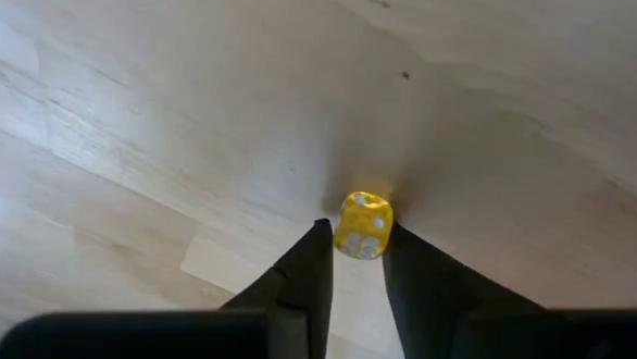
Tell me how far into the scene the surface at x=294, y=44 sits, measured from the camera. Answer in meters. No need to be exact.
0.07 m
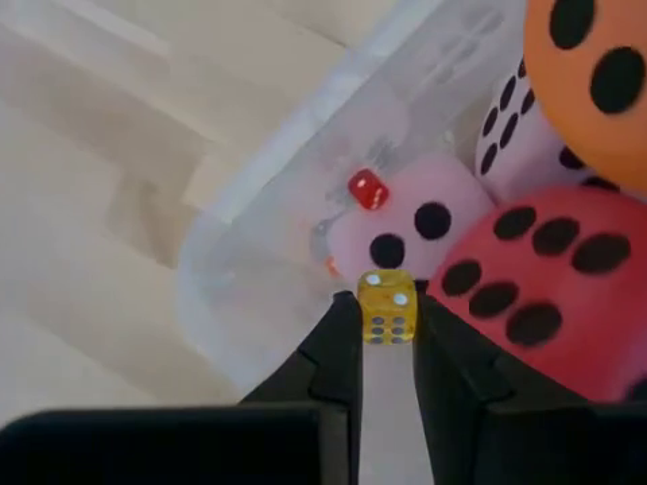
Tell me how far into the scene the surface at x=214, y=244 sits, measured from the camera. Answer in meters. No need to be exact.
0.31 m
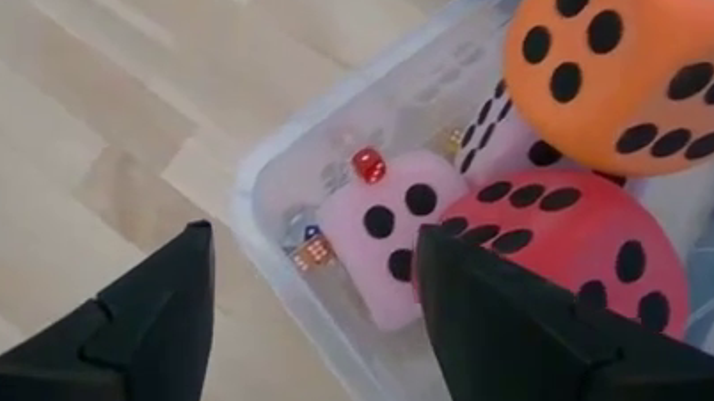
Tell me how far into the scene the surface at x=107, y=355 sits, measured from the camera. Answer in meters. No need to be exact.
0.06 m
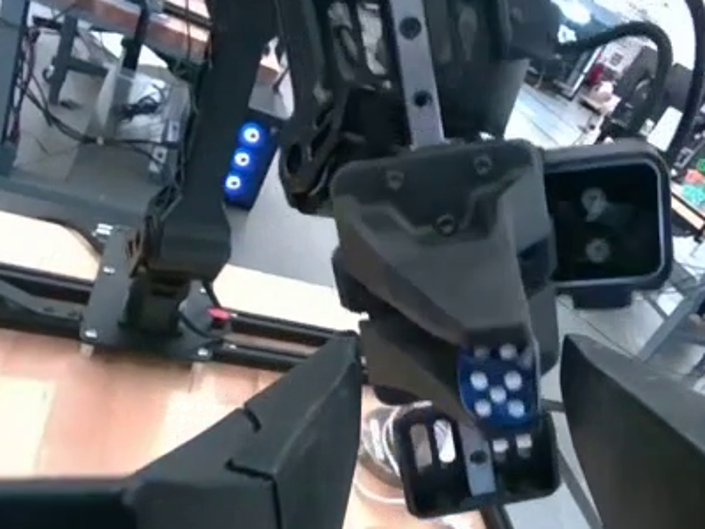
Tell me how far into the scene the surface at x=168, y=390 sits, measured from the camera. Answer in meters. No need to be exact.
0.59 m
